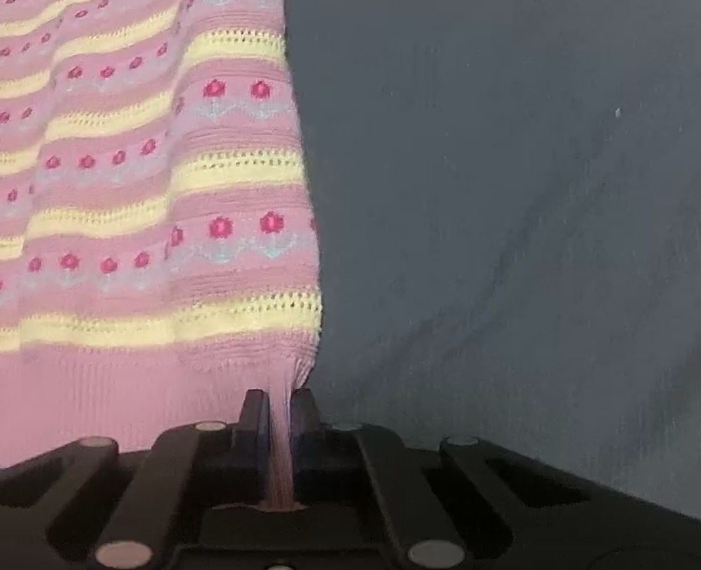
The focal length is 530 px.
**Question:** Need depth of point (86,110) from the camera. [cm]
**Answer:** approx. 20 centimetres

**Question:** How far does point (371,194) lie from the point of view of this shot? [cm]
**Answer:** approx. 16 centimetres

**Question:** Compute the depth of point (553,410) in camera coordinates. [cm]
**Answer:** approx. 13 centimetres

